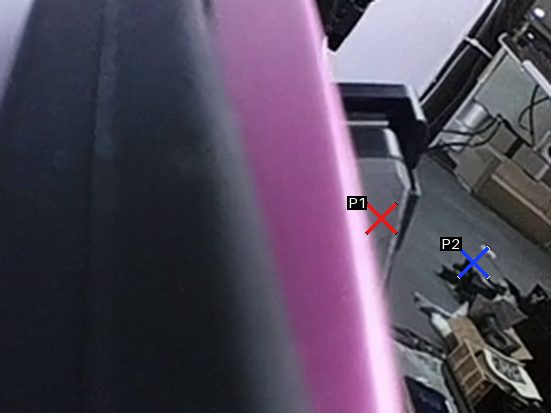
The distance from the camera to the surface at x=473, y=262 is fifteen feet.
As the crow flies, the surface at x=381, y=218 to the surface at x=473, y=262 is fifteen feet.
